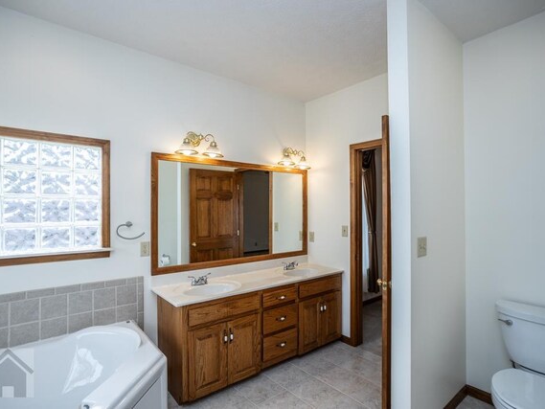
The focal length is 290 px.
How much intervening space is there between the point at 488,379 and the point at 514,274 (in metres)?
0.81

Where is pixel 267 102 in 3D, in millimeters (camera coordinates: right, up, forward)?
(-54, 1122, 3248)

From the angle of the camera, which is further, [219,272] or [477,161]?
[219,272]

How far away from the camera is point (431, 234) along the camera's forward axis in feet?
6.20

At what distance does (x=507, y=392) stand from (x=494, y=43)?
2267 millimetres

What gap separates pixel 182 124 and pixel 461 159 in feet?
7.55

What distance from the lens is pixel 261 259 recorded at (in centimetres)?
315

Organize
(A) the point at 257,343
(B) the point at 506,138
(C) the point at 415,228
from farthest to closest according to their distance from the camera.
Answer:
(A) the point at 257,343
(B) the point at 506,138
(C) the point at 415,228

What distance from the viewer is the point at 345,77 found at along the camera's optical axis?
9.53 feet

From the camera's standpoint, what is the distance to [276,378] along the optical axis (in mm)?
2486

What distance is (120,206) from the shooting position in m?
2.28

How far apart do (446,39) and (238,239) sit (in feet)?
7.75

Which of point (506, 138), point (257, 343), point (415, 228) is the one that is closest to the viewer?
point (415, 228)

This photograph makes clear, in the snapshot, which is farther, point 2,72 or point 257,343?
point 257,343

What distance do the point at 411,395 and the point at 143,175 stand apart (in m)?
2.39

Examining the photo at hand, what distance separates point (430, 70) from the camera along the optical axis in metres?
1.91

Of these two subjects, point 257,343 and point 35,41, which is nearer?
point 35,41

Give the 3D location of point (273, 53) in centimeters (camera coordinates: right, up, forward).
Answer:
(1, 125, 243)

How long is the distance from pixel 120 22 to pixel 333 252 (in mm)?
2796

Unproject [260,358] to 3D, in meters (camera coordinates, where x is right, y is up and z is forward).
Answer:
(-0.11, -1.32, 2.52)

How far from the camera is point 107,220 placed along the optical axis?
7.21 ft

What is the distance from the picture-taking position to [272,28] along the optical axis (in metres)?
2.10

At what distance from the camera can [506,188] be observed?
82.1 inches
